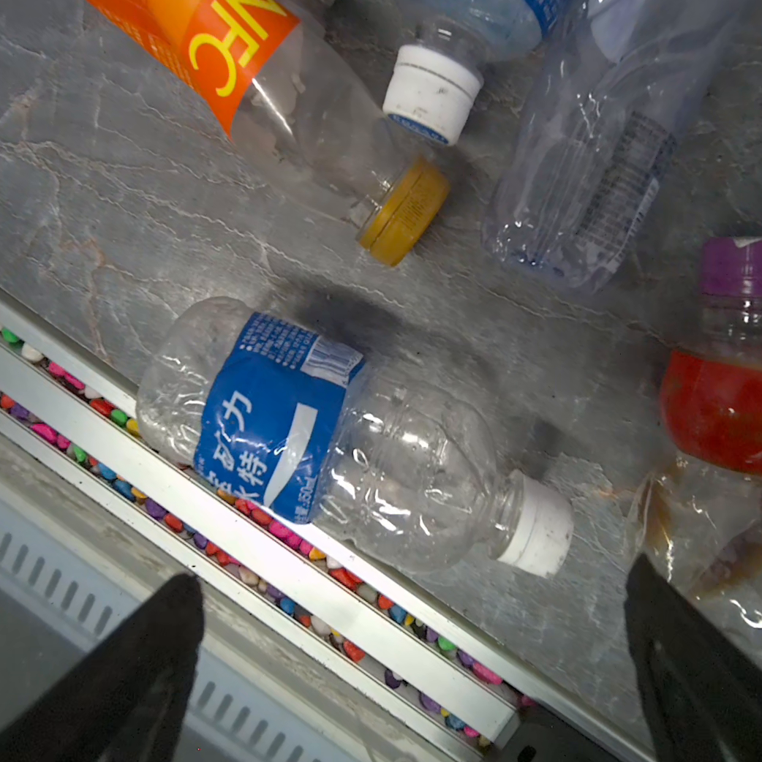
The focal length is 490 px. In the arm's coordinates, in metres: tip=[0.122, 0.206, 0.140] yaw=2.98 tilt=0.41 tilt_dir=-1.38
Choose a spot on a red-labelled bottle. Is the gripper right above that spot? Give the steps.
Red-labelled bottle: pixel (752, 414)
Where the gripper would land: (439, 460)
Gap right in the image: about 0.099 m
Gap up in the image: about 0.017 m
Image right, in the arm's axes = (cos(yaw), sin(yaw)) = (cos(2.98), sin(2.98)) = (-0.987, 0.161)
Image up, in the arm's axes = (-sin(yaw), cos(yaw)) = (-0.161, -0.987)
Move = gap right * image right + gap up * image up = 0.099 * (-0.987, 0.161) + 0.017 * (-0.161, -0.987) = (-0.100, -0.001) m
New position = tip + move = (0.122, 0.206) + (-0.100, -0.001) = (0.022, 0.205) m
Length of the move = sqrt((-0.100)^2 + (-0.001)^2) = 0.100 m
Lined up (within 0.02 m)? 0.100 >= 0.02, so no
